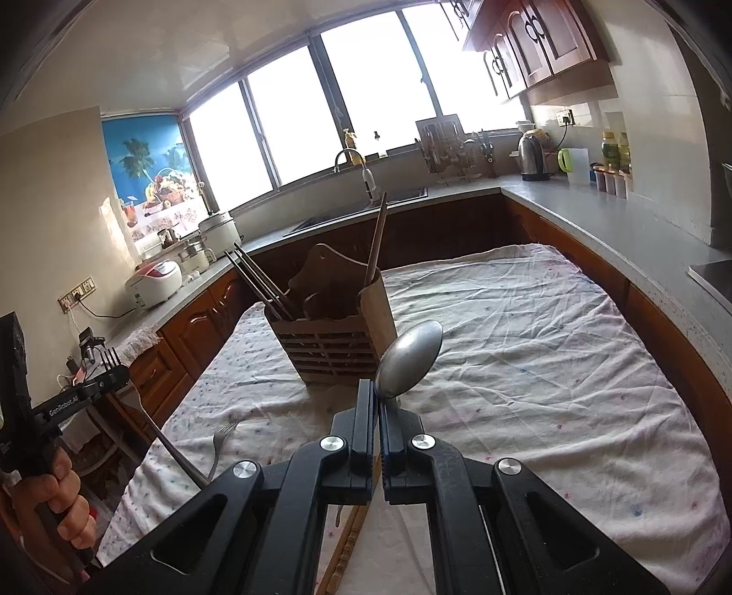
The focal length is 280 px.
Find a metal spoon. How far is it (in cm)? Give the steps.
Pixel: (409, 359)
Edges: (376, 392), (441, 326)
Size in pixels = sqrt((441 - 376)^2 + (392 - 326)^2) = 93 px
Actual size ≈ 3.9 cm
Depth = focal length * actual size / size in pixels = 280 * 3.9 / 93 = 11.7 cm
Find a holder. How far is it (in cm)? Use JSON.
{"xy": [334, 339], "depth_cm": 33.3}
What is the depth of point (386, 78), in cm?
144.6
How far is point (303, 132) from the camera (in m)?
1.746
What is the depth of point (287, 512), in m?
0.051
